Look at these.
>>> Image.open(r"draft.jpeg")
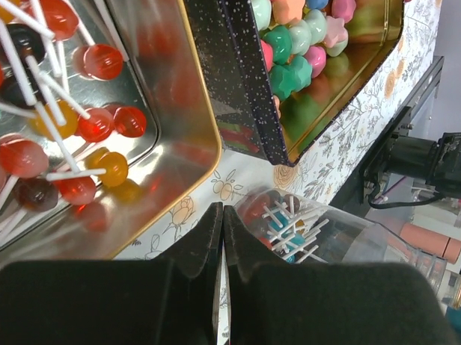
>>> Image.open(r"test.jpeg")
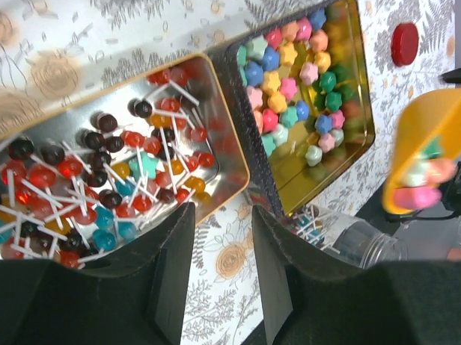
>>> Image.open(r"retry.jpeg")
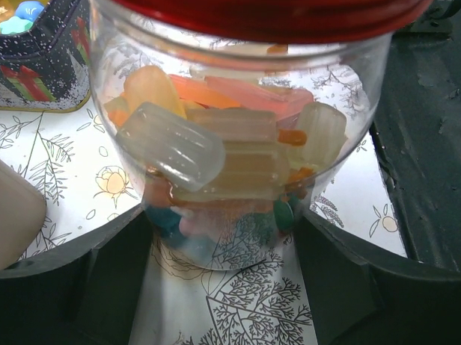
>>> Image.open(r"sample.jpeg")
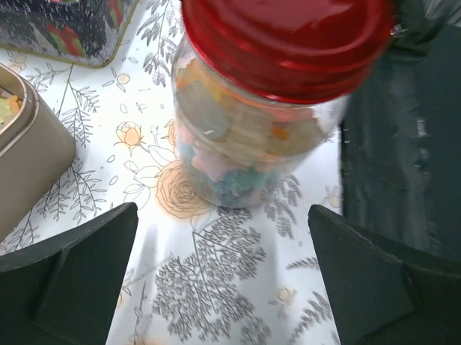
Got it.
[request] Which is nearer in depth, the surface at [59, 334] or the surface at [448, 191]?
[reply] the surface at [59, 334]
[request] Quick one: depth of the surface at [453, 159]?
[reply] 23.3 cm
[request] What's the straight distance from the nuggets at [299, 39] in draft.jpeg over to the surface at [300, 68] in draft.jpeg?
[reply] 1.8 cm
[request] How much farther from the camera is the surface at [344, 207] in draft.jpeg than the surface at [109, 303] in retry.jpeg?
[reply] 31.5 cm
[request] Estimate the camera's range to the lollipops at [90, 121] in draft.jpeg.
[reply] 11.7 cm
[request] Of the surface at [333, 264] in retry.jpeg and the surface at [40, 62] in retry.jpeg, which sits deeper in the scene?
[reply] the surface at [40, 62] in retry.jpeg
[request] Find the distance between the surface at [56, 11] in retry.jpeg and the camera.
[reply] 15.5 cm
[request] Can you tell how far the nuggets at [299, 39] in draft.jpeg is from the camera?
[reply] 19.9 cm
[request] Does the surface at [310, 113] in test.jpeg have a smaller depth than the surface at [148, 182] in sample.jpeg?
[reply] no
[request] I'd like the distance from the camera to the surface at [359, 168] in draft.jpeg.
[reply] 41.8 cm
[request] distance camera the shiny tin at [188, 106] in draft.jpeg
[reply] 12.3 cm
